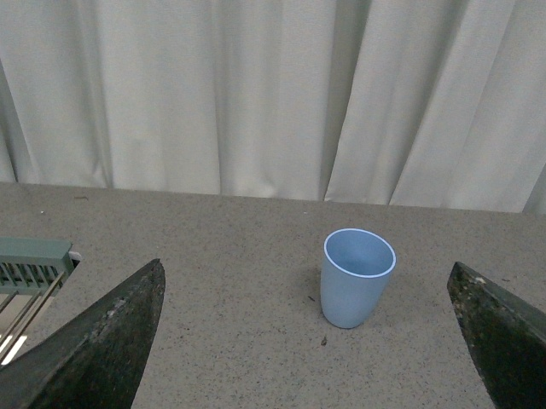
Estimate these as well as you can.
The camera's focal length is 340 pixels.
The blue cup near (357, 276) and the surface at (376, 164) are 33.7 cm apart.
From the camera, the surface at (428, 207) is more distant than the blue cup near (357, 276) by 31.6 cm.
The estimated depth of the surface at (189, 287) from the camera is 45.1 cm.
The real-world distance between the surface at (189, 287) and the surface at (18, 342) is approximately 19.6 cm.
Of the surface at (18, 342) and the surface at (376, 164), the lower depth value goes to the surface at (18, 342).
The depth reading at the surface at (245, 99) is 56.1 cm.
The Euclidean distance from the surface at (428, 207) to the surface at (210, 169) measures 42.5 cm.
